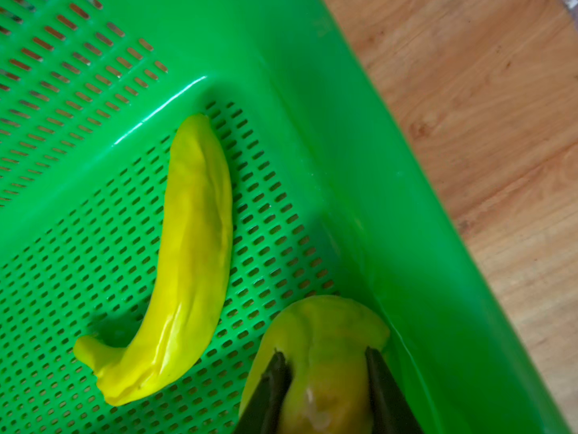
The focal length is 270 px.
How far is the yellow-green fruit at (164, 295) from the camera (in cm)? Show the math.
Real size: about 13.1 cm
Opposite edges: (112, 405), (227, 165)
Size in pixels = sqrt((227 - 112)^2 + (405 - 165)^2) = 266 px
Distance = focal length * real size / size in pixels = 270 * 13.1 / 266 = 13.3 cm
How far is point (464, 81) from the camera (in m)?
0.135
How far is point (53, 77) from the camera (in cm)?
12.0
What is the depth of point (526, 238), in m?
0.133
